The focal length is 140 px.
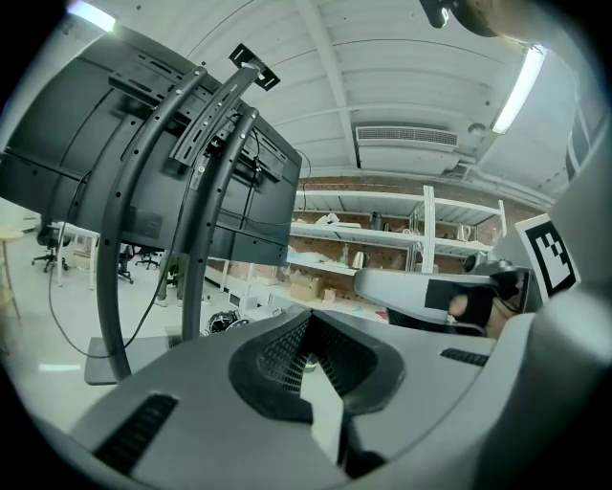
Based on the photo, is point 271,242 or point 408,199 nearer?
point 271,242

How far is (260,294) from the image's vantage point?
2404 millimetres

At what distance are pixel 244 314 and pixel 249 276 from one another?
52.3 cm

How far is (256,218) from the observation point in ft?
1.850

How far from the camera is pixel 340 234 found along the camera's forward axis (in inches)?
73.12

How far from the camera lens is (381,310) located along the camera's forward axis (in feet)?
4.918

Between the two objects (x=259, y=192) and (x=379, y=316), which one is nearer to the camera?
(x=259, y=192)

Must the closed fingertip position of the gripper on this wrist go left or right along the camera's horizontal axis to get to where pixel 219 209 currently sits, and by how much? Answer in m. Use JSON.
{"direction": "left", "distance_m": 0.247}

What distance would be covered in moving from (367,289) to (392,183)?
2.494m

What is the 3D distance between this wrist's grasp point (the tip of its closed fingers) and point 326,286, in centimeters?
210.4

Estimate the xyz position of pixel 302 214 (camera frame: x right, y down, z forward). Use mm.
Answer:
(-129, -437, 2432)

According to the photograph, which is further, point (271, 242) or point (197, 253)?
point (271, 242)

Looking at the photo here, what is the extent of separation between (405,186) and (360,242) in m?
1.165

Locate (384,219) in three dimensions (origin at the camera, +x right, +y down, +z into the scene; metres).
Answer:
(1.083, -0.304, 1.959)

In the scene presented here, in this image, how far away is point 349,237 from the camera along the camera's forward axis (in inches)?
76.46

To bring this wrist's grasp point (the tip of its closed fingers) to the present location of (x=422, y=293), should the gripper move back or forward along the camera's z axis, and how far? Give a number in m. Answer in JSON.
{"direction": "back", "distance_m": 0.032}

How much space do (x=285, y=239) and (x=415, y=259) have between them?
1.819m

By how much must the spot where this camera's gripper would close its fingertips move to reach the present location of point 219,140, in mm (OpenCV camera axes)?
(-281, -356, 232)

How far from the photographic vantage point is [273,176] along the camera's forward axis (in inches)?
21.07

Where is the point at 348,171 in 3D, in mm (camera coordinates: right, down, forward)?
(630, -1135, 2218)

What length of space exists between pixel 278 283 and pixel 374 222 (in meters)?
1.559

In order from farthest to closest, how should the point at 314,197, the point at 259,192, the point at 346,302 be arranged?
1. the point at 314,197
2. the point at 346,302
3. the point at 259,192

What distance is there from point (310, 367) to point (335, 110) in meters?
2.638

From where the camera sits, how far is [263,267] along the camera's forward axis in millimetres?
2570

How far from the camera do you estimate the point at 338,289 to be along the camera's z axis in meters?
2.041

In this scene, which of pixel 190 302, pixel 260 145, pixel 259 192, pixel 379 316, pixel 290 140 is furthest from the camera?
pixel 290 140

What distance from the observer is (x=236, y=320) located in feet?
4.107
